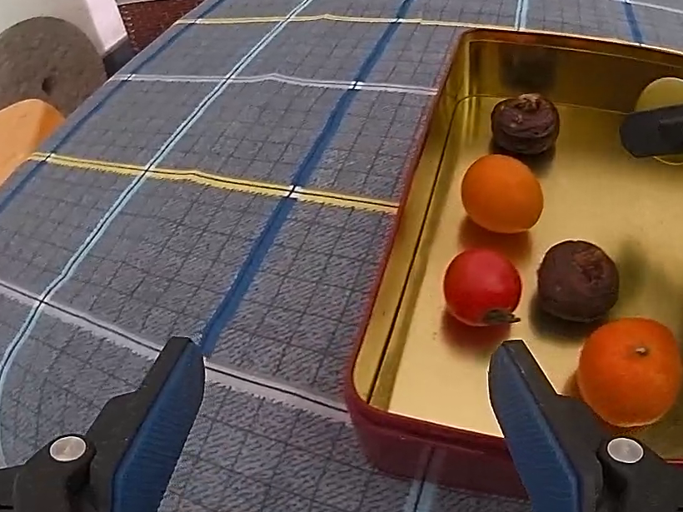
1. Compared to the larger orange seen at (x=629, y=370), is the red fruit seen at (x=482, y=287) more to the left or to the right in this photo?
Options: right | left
left
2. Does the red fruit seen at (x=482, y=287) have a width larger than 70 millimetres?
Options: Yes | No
No
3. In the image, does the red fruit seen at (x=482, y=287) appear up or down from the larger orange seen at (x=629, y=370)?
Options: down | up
up
